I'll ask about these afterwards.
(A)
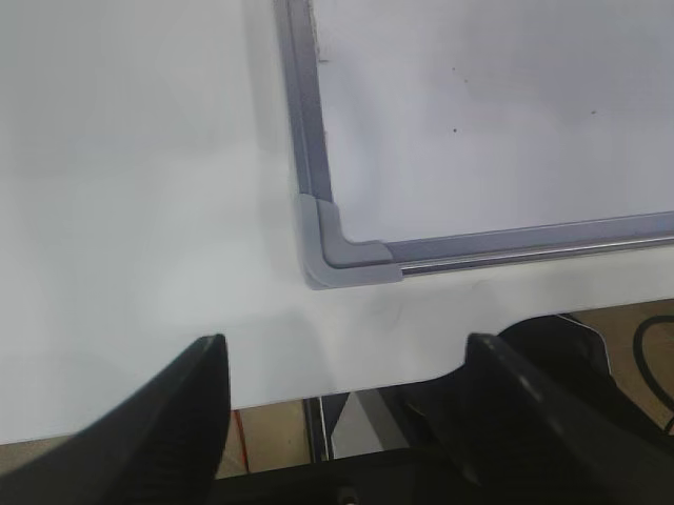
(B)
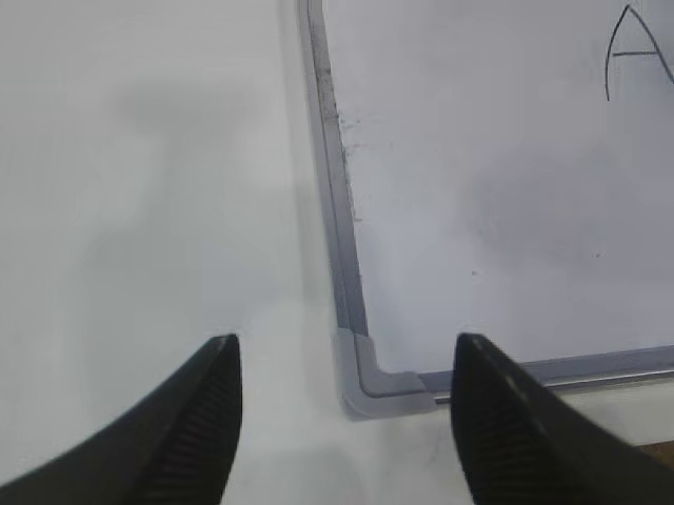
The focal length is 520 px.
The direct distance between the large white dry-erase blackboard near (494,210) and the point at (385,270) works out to 79 millimetres.
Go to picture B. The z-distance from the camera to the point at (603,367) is 278 millimetres.
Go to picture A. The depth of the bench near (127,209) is 250 millimetres.
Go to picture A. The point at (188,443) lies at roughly 93 millimetres from the camera.
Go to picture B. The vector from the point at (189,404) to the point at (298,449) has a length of 196 millimetres.
